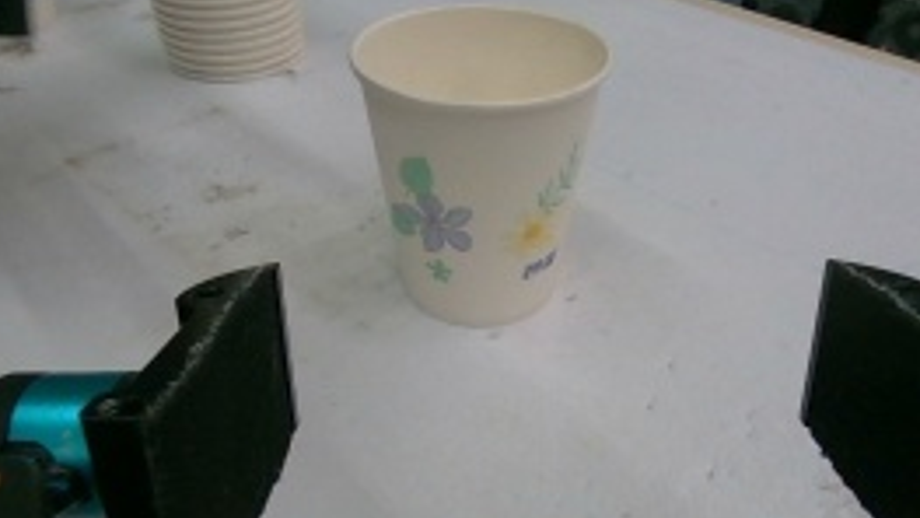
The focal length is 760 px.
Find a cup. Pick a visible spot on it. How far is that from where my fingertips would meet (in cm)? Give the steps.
Where the fingertips would meet: pixel (549, 397), depth ≈ 11.2 cm
Cup: pixel (480, 75), depth ≈ 24.1 cm
Ahead = object depth − fingertip depth = 24.1 − 11.2 = 12.9 cm
Right of the fingertips ≈ -1.1 cm
Down from the fingertips ≈ -9.4 cm
Distance = √(ahead² + right² + down²) = √(12.9² + (-1.1)² + (-9.4)²) = 16.0 cm
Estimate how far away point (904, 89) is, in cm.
38.5
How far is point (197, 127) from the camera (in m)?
0.345
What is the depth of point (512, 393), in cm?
22.5
